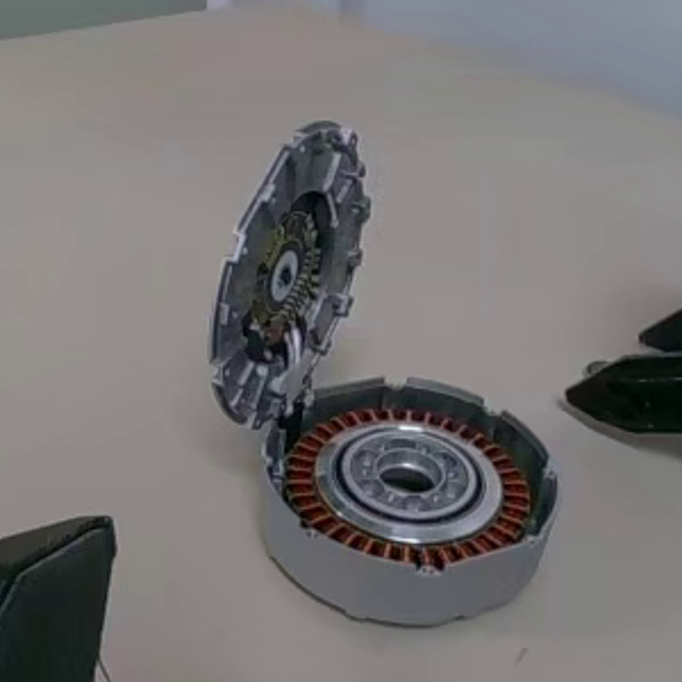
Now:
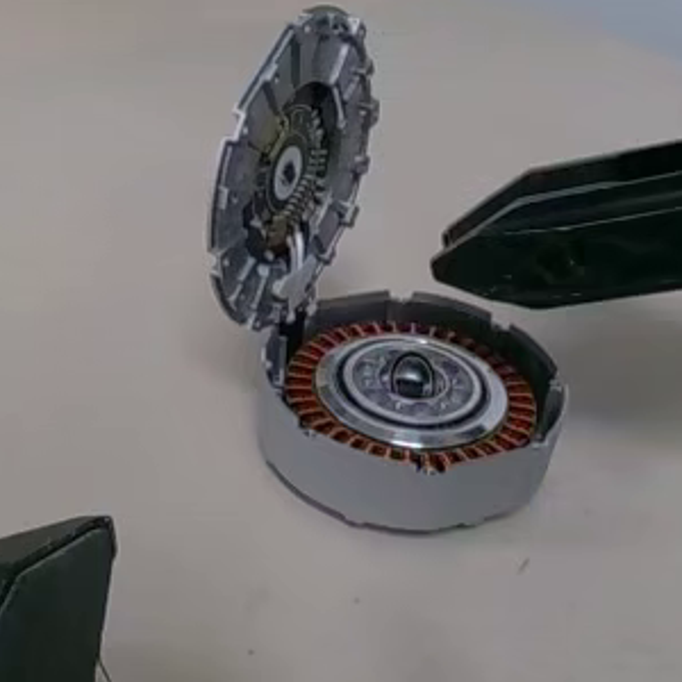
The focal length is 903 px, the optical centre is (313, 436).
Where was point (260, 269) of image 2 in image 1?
[259, 370]
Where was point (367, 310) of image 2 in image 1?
[363, 397]
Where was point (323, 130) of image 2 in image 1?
[318, 231]
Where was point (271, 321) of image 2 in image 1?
[270, 416]
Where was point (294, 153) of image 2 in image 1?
[290, 257]
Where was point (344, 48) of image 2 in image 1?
[337, 157]
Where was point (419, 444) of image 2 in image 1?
[417, 539]
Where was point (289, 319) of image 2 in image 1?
[288, 412]
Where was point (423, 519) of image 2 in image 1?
[423, 613]
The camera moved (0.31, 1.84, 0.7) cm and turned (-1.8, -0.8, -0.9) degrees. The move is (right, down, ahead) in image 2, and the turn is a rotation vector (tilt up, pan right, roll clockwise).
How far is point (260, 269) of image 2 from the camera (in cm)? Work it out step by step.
Match in image 1: (259, 370)
Lens distortion: small
Corrected for the turn = (259, 370) rotated by (1.8, 0.8, 0.9) degrees = (273, 341)
Disparity in y = 341 - 269 = 72 px
Pixels from centre = 341 - 436 = -95 px
Depth = (focal length * move down - pixels from centre * move ahead) / disparity = (903 * 1.84 - (-95) * 0.7) / 72 = (1661.52 - (-66.5)) / 72 = 1728.02 / 72 = 24.0 cm
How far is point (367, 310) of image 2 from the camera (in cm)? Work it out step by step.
Match in image 1: (363, 397)
Lens distortion: small
Corrected for the turn = (363, 397) rotated by (1.8, 0.8, 0.9) degrees = (377, 369)
Disparity in y = 369 - 310 = 59 px
Pixels from centre = 369 - 436 = -67 px
Depth = (focal length * move down - pixels from centre * move ahead) / disparity = (903 * 1.84 - (-67) * 0.7) / 59 = (1661.52 - (-46.9)) / 59 = 1708.42 / 59 = 29.0 cm
